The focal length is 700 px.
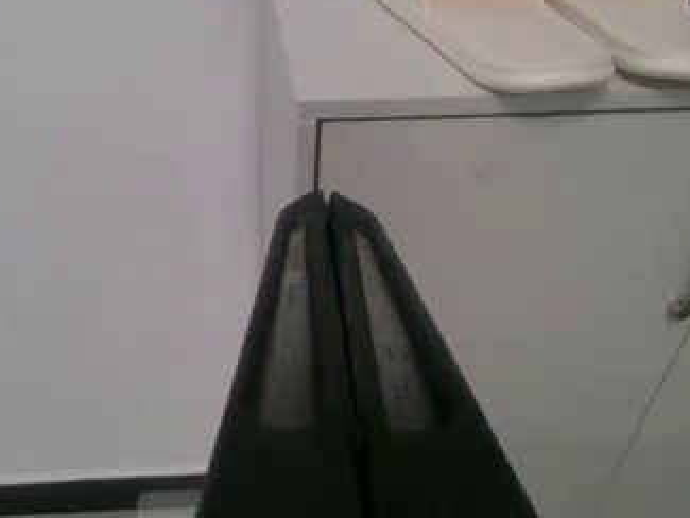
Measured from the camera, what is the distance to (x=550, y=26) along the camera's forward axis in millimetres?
266

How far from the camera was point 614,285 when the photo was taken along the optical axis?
31.6 cm

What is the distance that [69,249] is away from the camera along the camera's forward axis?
489mm

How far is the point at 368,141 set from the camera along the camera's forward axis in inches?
9.51

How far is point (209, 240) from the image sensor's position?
505mm

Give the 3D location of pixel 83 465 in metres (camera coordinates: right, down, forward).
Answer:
(-0.251, 0.199, 0.640)

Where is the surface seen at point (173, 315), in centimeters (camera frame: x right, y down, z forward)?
(-13.9, 4.5, 54.4)

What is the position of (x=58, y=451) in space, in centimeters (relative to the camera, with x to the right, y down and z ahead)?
(-26.9, 18.0, 62.1)

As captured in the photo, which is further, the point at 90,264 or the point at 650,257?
the point at 90,264

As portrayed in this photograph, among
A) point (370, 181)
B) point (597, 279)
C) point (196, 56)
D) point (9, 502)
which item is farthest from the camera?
point (9, 502)

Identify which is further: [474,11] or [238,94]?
[238,94]

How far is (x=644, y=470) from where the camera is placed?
0.421 m

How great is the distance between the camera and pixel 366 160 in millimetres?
246

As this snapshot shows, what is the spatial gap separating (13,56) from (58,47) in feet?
0.093

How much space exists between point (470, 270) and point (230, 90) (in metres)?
0.224

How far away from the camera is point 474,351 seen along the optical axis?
32.5 centimetres

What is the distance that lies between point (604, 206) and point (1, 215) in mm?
388

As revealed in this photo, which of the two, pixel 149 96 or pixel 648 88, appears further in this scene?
pixel 149 96

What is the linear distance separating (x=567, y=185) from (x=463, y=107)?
0.060 meters

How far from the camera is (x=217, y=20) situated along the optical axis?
41.2 centimetres

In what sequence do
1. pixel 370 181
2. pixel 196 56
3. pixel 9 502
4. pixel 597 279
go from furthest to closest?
pixel 9 502, pixel 196 56, pixel 597 279, pixel 370 181

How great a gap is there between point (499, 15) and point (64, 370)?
0.454 m
